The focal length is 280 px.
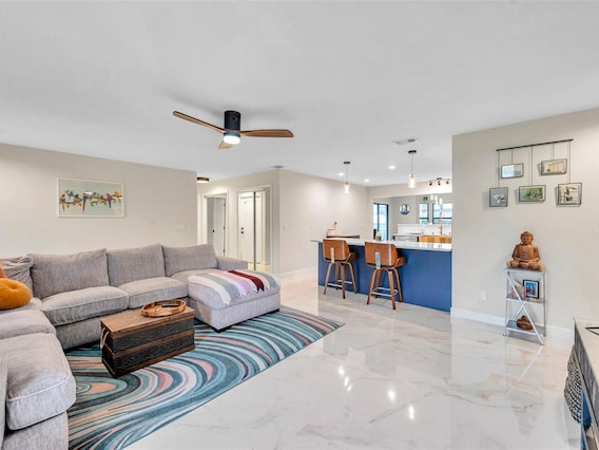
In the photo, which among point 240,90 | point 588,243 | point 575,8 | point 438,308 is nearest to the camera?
point 575,8

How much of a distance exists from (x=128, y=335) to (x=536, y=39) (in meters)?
3.48

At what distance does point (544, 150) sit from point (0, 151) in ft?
22.3

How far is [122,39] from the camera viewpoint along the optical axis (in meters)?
1.67

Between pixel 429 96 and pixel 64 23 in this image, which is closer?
pixel 64 23

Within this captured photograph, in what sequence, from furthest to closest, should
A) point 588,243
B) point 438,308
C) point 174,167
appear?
point 174,167 → point 438,308 → point 588,243

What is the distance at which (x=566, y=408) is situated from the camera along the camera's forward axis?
6.04 feet

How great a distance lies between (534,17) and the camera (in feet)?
4.91

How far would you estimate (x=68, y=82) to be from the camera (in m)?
2.17

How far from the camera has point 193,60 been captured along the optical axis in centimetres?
188

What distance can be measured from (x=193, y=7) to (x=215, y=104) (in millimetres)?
1147

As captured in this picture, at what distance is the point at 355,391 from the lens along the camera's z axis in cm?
202

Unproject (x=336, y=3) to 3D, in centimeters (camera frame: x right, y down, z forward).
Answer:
(19, -111, 139)

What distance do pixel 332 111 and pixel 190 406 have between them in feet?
8.92

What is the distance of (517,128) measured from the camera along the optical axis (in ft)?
10.2

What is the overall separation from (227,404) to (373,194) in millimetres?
7417

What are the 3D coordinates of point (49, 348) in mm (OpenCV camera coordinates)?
(-1504, 737, 1662)

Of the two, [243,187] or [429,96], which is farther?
[243,187]

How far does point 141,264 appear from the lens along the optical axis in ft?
11.8

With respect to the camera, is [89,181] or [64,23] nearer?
[64,23]

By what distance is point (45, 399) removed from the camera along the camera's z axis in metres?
1.32

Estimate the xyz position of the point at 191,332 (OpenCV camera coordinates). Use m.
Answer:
(-1.01, 1.00, 2.59)

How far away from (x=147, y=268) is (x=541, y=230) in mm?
4657
